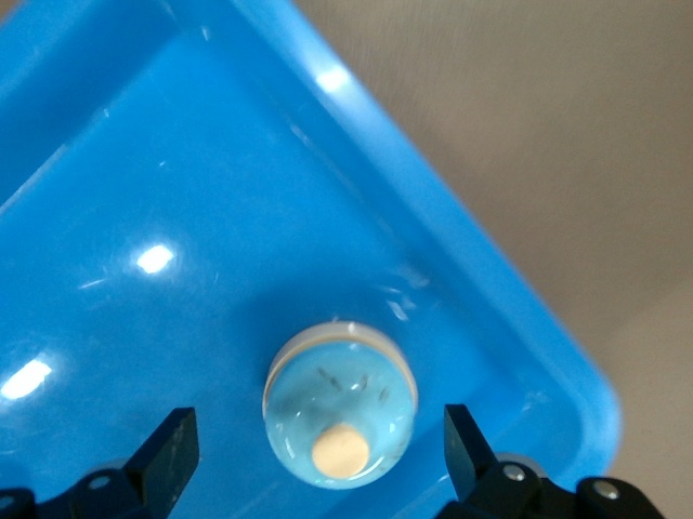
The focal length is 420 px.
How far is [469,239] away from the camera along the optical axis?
5.80 inches

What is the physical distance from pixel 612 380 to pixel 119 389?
0.228m

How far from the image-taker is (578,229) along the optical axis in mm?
182

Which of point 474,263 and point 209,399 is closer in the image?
point 474,263

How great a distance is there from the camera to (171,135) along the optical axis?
16.6cm

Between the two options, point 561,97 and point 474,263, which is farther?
point 561,97

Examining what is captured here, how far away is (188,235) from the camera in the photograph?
175 millimetres

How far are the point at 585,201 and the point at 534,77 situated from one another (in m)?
0.057

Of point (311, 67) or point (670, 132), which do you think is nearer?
point (311, 67)

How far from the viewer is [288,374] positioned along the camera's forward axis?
0.163 meters

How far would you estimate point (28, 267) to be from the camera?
175mm

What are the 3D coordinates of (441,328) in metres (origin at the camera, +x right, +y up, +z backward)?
(0.041, -0.030, -0.186)

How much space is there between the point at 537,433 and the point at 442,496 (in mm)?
53

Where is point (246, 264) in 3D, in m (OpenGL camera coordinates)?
(-0.044, -0.001, -0.178)

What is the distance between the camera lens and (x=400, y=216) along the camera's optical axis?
15.8 cm

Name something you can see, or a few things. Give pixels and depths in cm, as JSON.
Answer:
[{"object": "cream button", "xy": [341, 452], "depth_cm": 15.2}]

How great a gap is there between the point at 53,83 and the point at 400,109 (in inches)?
4.87

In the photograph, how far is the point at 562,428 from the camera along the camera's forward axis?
0.577 feet
